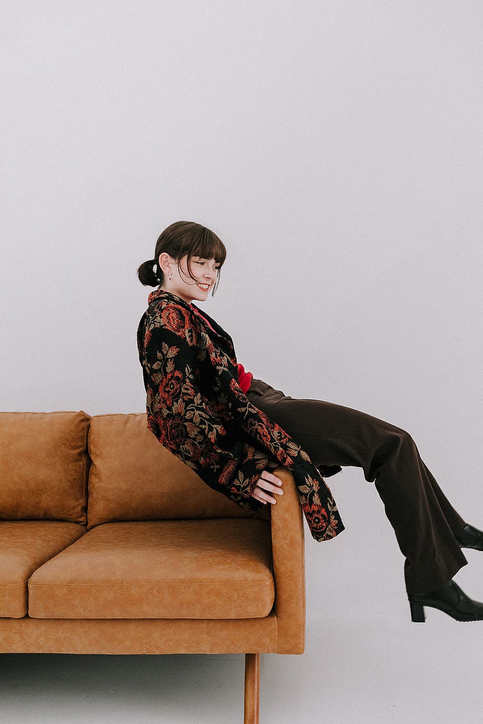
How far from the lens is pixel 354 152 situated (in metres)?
2.90

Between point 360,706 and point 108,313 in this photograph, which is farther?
point 108,313

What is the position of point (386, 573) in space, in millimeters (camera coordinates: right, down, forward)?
(618, 901, 2799)

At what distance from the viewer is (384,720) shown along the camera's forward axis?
1.88m

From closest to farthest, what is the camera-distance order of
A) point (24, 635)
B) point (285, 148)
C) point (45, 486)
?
point (24, 635) → point (45, 486) → point (285, 148)

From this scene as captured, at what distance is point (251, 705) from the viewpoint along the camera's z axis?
72.4 inches

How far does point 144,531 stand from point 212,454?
1.64 ft

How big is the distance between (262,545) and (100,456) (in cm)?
78

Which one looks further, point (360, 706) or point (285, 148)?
point (285, 148)

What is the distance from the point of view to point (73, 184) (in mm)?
3018

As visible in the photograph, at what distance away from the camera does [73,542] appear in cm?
227

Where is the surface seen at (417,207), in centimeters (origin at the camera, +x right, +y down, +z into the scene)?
(76, -67, 286)

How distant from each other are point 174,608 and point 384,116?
7.32 feet

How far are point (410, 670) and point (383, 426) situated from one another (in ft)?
2.86

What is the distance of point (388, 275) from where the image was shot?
9.36 feet

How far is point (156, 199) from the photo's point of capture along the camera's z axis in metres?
2.97

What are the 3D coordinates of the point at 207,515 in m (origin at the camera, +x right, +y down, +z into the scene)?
(-0.12, 0.56, 2.41)

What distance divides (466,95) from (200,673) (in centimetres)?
257

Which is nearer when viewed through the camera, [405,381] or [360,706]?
[360,706]

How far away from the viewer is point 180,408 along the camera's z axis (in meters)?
1.87

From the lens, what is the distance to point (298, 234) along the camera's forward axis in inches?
114

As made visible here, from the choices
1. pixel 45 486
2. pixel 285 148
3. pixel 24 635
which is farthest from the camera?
pixel 285 148

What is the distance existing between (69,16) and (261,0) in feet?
2.93
